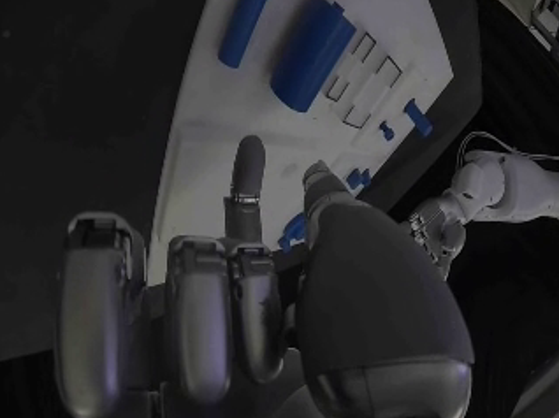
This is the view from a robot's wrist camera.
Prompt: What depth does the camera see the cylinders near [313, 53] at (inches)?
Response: Maybe 5.2 in.

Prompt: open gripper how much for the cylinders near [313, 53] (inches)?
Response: Approximately 1.3 in.

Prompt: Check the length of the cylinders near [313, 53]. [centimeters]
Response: Roughly 6.1 cm at its longest.

